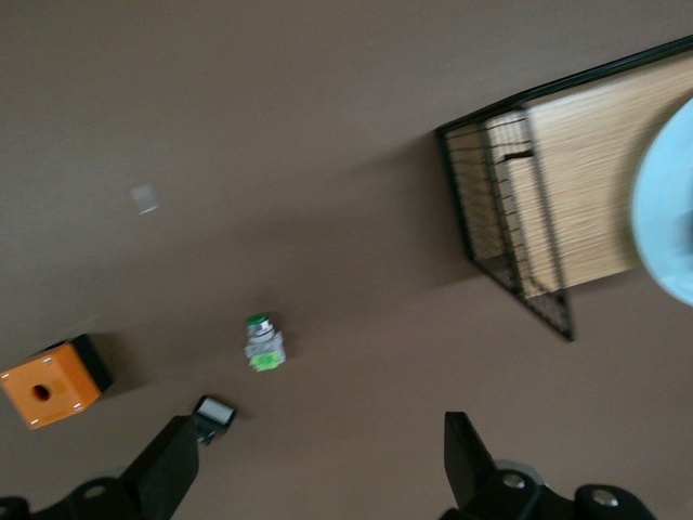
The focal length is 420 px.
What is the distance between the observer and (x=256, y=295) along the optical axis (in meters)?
0.520

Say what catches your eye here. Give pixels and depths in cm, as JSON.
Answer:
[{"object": "green-capped switch", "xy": [262, 342], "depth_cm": 50.7}]

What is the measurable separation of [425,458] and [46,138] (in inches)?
24.42

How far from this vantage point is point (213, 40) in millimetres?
450

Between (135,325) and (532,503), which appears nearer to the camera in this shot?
(532,503)

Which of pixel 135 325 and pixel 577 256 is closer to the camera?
pixel 577 256

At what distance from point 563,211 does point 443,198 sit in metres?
0.176

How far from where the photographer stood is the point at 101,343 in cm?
53.8

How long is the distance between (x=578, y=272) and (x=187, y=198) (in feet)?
1.362

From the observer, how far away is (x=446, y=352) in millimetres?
538

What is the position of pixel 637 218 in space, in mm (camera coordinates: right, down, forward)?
(221, -36, 320)

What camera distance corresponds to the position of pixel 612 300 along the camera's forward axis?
20.44 inches

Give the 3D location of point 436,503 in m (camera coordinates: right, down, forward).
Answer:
(0.124, 0.341, 0.595)

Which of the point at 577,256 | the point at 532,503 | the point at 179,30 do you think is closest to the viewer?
the point at 532,503

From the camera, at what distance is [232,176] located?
48.5 cm

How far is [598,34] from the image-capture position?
0.447 metres

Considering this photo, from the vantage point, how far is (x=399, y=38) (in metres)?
0.449

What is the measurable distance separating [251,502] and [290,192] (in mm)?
444
